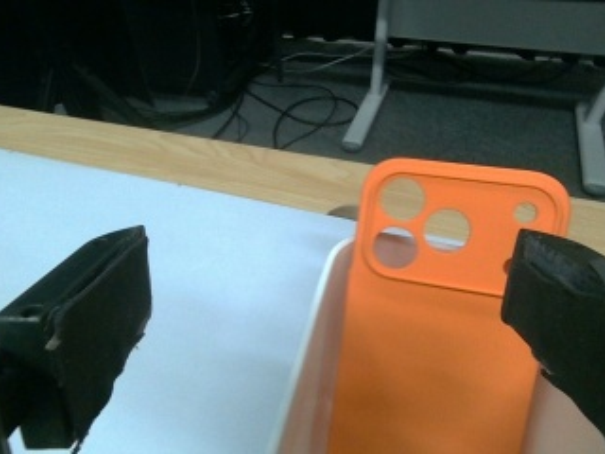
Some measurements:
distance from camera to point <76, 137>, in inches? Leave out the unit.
17.8
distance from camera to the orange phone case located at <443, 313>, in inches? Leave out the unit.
6.5
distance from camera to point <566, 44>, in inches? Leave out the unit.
53.7
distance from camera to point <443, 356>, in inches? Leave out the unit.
6.6
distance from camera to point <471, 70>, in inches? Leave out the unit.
71.0
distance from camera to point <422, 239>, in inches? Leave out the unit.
6.3
